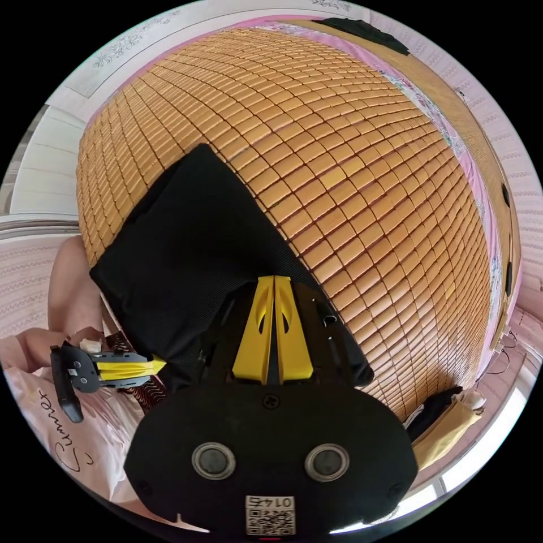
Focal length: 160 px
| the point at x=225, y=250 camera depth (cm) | 15.5 |
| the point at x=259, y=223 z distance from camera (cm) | 14.9 |
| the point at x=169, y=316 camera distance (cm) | 16.9 |
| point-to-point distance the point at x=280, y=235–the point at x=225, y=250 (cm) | 5.7 |
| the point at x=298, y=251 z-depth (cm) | 16.2 |
